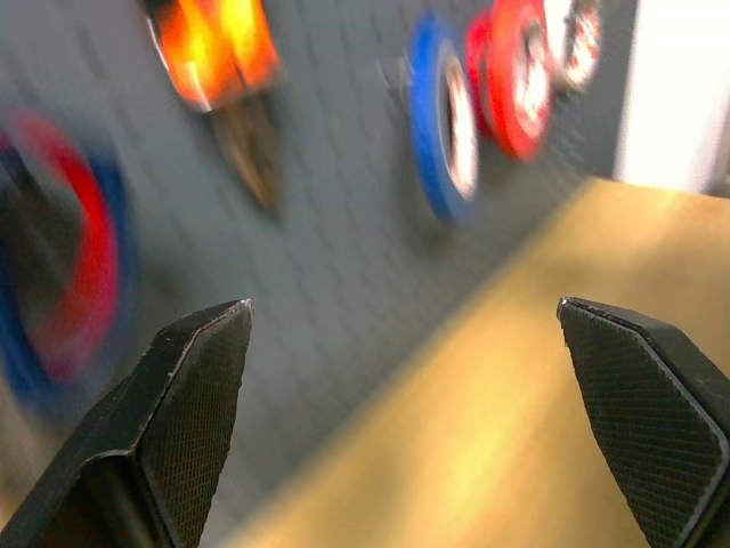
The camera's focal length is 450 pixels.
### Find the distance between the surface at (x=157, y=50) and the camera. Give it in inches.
about 7.0 inches

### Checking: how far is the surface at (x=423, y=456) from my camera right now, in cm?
about 32.8 centimetres

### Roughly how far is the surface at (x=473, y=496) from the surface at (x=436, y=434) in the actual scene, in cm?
about 5.2 centimetres

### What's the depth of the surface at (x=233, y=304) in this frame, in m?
about 0.096 metres

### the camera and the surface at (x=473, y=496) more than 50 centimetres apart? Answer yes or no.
no

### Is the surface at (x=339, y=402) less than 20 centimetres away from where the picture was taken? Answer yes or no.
no

